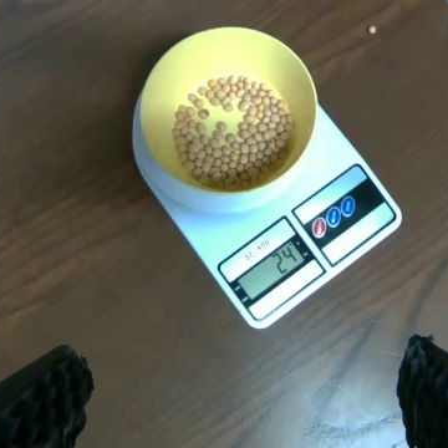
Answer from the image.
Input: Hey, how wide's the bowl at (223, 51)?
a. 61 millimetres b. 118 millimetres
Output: b
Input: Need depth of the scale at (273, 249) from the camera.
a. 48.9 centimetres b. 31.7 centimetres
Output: b
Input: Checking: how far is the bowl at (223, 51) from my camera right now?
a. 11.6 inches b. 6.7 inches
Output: a
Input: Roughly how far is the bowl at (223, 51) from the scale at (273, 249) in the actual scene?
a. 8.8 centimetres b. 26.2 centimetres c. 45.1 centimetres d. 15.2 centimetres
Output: d
